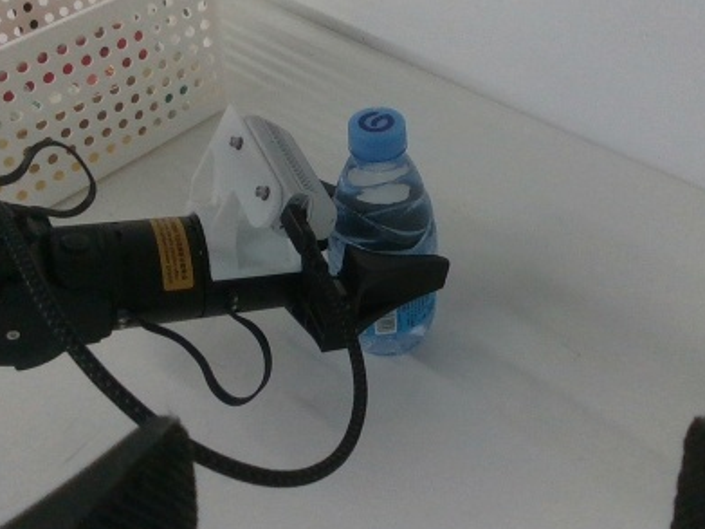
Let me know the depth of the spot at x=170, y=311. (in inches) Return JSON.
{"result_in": 16.2}
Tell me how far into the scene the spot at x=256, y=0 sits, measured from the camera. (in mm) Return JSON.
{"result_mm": 867}
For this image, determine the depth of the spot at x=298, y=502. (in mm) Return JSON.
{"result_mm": 459}
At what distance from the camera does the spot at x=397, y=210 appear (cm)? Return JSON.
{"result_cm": 43.1}
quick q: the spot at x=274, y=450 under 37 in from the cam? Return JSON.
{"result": true}
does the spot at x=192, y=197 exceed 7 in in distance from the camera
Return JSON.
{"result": true}
